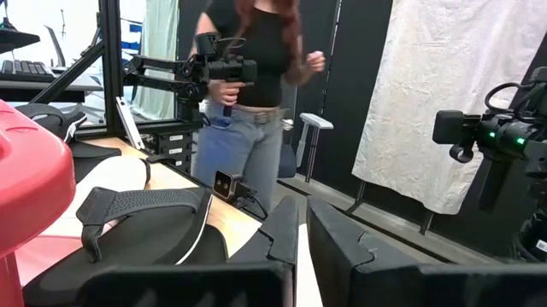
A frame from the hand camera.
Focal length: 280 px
Ignoring left-right and up-down, how far ahead of the fingers along the gripper's axis is the strap at (108,205) in inches?
4.8
Would the gripper have to move left or right to meet the black slide at (155,238)?
left
With depth held fixed, what translation aligns the gripper with the strap at (108,205) in inches? Positive means left and up.
[6.4, -2.8]
How far from the camera would you say the black slide at (155,238) is in inches?
10.8
